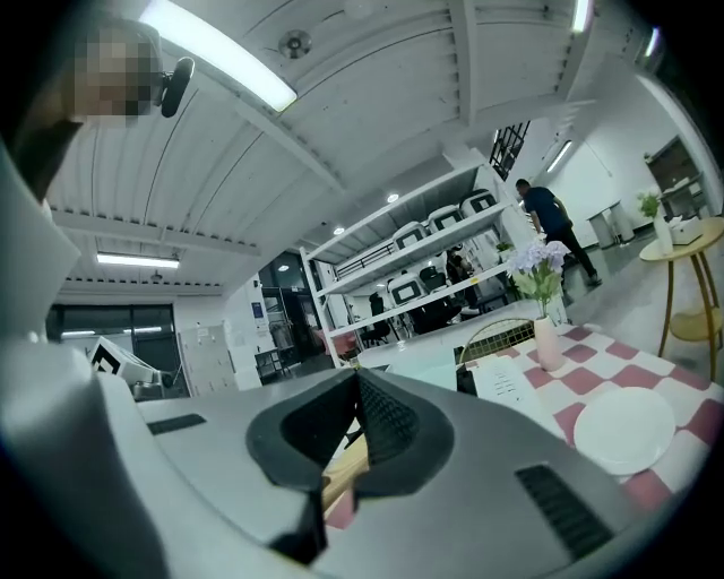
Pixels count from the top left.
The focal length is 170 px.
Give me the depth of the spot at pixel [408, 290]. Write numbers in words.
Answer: One hundred forty centimetres.
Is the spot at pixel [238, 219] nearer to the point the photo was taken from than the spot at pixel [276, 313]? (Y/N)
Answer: Y.
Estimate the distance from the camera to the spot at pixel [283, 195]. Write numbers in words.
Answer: Two hundred five centimetres.
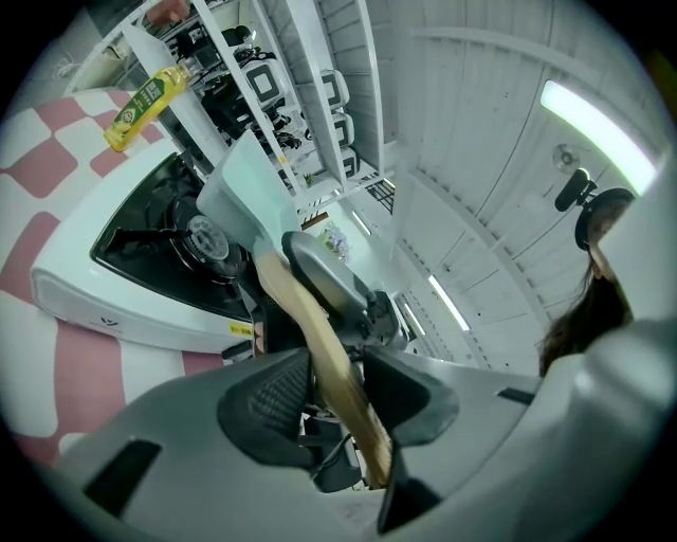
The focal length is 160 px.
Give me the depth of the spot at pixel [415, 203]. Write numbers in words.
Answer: Two hundred seventy-six centimetres.
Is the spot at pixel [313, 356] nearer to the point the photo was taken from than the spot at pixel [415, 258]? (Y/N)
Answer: Y.
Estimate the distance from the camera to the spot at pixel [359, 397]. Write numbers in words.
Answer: Nine centimetres.
